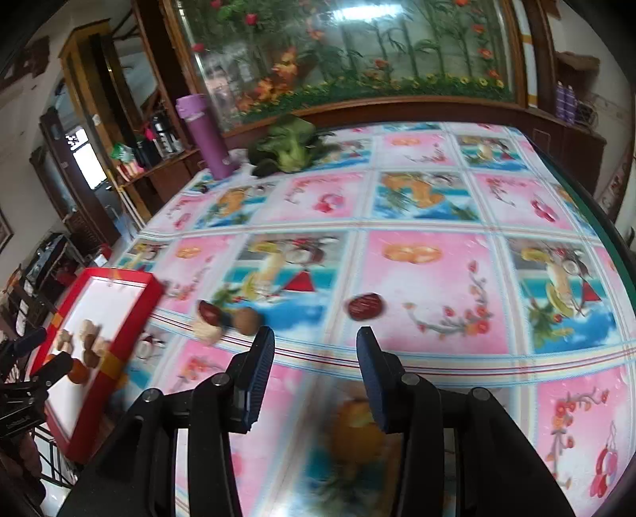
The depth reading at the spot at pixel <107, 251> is 2.444 m.
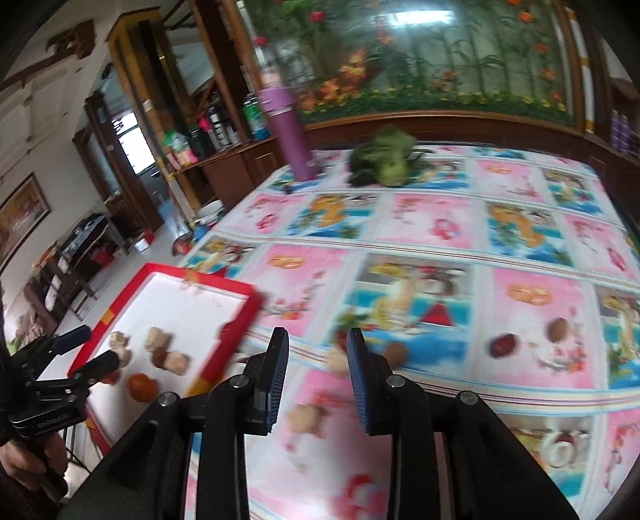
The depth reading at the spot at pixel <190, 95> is 1.571 m.
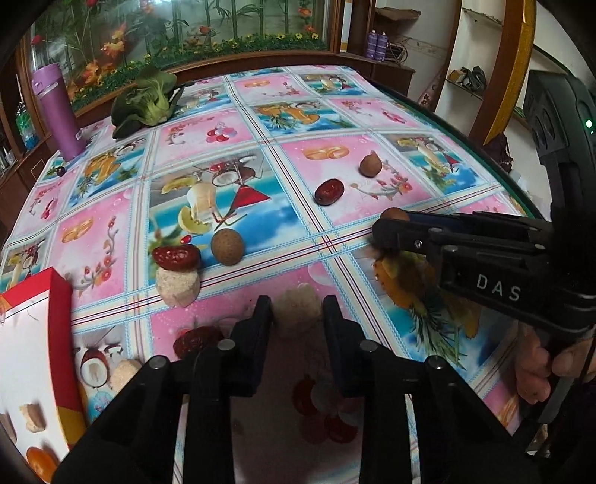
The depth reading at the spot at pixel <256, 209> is 0.180 m.
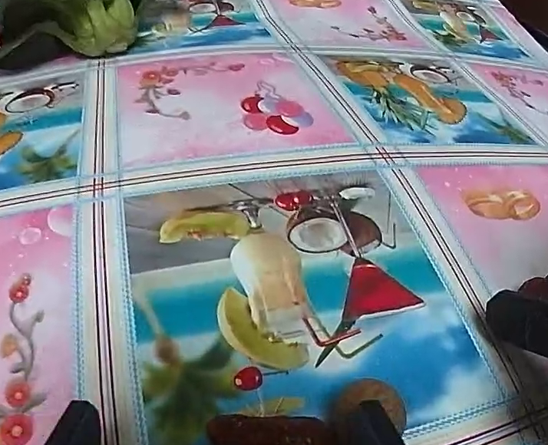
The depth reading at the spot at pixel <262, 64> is 0.319 m.
